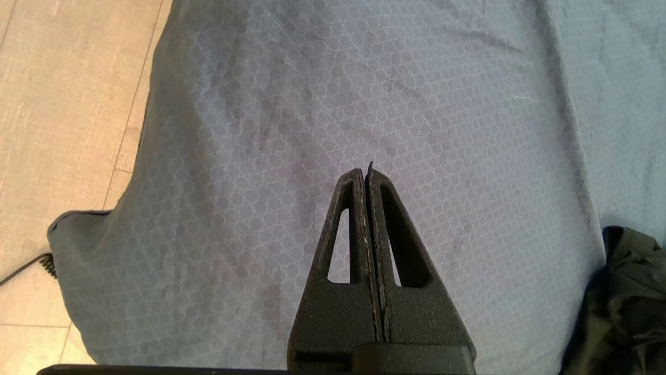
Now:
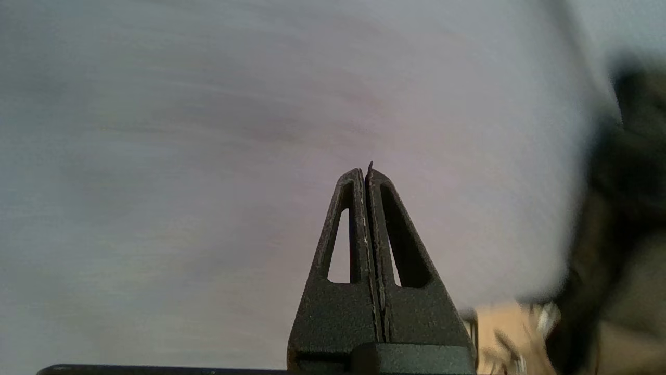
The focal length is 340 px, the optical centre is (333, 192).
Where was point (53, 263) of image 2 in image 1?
[285, 281]
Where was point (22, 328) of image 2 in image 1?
[248, 319]
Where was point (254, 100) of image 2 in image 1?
[414, 208]
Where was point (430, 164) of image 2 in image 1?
[494, 271]
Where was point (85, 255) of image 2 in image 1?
[302, 281]
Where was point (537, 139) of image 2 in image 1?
[560, 269]
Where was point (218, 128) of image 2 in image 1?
hidden
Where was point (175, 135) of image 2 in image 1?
hidden
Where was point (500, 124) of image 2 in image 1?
[539, 254]
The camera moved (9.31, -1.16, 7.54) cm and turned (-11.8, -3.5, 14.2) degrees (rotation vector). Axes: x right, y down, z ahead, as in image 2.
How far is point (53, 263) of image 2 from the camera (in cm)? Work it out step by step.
Match in image 1: (285, 281)
Lens distortion: small
With the camera's turn undone = (285, 281) rotated by (11.8, 3.5, -14.2) degrees = (321, 216)
Parallax in x = 321 − 53 = 268 px
Pixels from centre = 321 − 333 = -12 px
Depth = (focal length × move right − pixels from centre × move ahead) ÷ parallax = (340 × 9.31 − (-12) × 7.54) ÷ 268 = (3165.4 − (-90.48)) ÷ 268 = 3255.88 ÷ 268 = 12.1 cm
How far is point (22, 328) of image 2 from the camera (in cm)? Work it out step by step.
Match in image 1: (248, 319)
Lens distortion: small
With the camera's turn undone = (248, 319) rotated by (11.8, 3.5, -14.2) degrees = (297, 257)
Parallax in x = 297 − 22 = 275 px
Pixels from centre = 297 − 333 = -36 px
Depth = (focal length × move right − pixels from centre × move ahead) ÷ parallax = (340 × 9.31 − (-36) × 7.54) ÷ 275 = (3165.4 − (-271.44)) ÷ 275 = 3436.84 ÷ 275 = 12.5 cm
